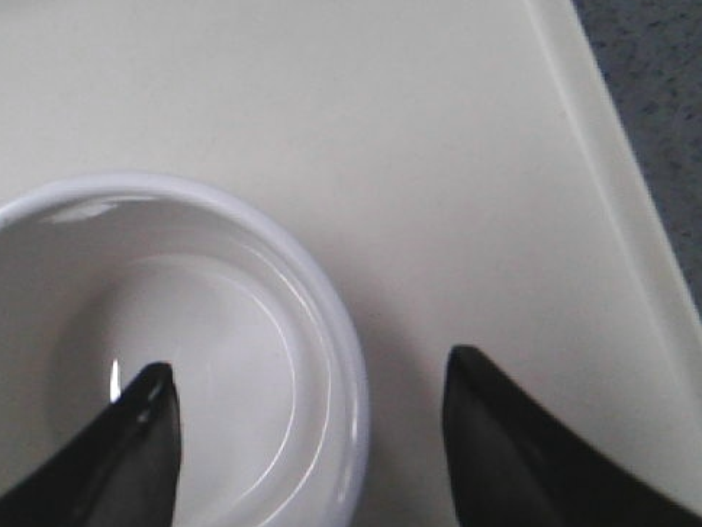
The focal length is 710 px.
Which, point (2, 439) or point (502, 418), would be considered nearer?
point (502, 418)

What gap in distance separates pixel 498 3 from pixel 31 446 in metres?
0.197

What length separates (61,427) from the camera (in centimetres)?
19.6

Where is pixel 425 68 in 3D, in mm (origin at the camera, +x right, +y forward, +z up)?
(25, 237, 65)

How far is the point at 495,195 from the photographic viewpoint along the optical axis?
0.235 metres

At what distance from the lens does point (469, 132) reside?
23.6 centimetres

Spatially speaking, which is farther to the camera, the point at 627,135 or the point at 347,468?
the point at 627,135

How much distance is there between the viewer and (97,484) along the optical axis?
0.078 m

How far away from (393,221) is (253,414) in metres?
0.074

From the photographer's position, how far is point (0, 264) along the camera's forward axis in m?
0.158

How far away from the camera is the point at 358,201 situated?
23.0 centimetres

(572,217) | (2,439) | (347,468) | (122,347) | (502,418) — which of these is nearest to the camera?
(502,418)

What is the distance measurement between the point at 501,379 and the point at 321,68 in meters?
0.155

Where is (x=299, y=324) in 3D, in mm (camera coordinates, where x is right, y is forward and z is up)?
(-16, 222, -19)

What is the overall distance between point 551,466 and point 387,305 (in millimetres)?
146

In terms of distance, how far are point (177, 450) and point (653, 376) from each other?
0.572 ft

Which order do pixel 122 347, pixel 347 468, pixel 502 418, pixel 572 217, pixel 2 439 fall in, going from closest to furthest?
pixel 502 418 → pixel 347 468 → pixel 2 439 → pixel 122 347 → pixel 572 217

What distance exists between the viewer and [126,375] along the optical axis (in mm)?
215

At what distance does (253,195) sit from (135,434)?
143 millimetres

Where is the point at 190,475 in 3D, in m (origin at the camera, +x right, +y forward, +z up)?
(-0.048, 0.214, -0.062)

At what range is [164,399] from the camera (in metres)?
0.101

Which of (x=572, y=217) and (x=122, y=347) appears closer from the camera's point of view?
(x=122, y=347)

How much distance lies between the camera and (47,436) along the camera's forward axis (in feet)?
0.623
